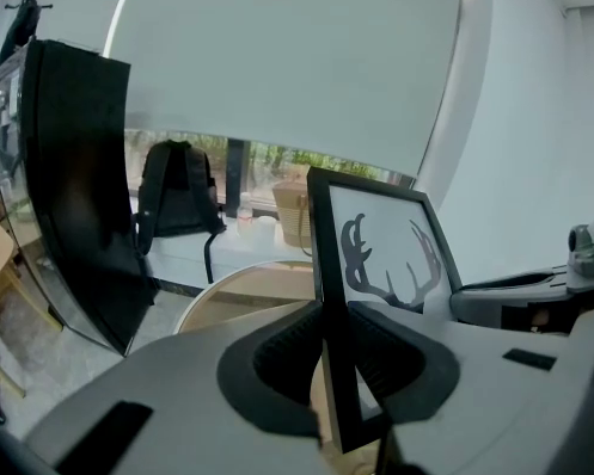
Please report the distance between the lens and the spot at pixel (x=488, y=241). In cm, please. Return JSON. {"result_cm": 59}
How far does the camera sit from the spot at pixel (x=393, y=300)? In cm, please. Return JSON. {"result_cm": 12}
Which one's further back, the spot at pixel (x=417, y=110) or the spot at pixel (x=216, y=333)? Return JSON. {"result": "spot at pixel (x=417, y=110)"}
Which is the more faraway one, the spot at pixel (x=218, y=275) or the spot at pixel (x=343, y=96)? Return JSON. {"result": "spot at pixel (x=218, y=275)"}
How far is the spot at pixel (x=216, y=333) to the spot at pixel (x=393, y=300)? In cm, please. Return JSON. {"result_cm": 12}
